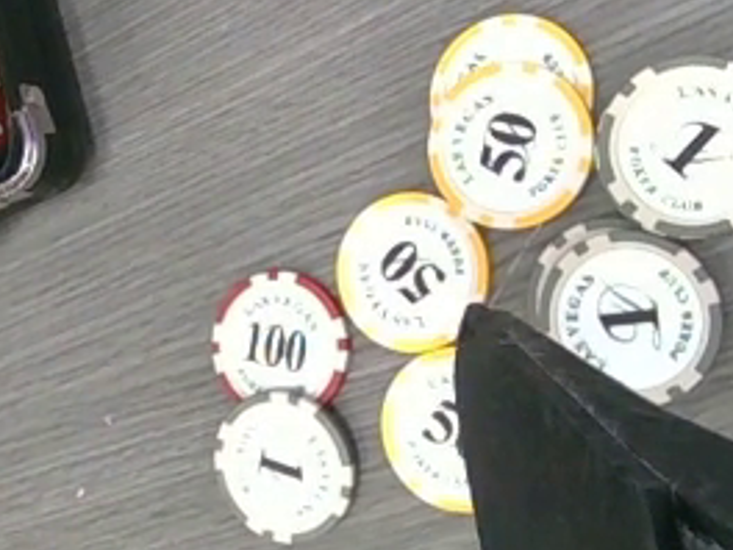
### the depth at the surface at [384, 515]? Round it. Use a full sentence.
In camera coordinates, the surface at [384, 515] has a depth of 12 inches.

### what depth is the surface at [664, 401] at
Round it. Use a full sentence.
Relative to the camera, the surface at [664, 401] sits at a depth of 11 inches.

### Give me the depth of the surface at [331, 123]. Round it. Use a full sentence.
The estimated depth of the surface at [331, 123] from the camera is 13 inches.

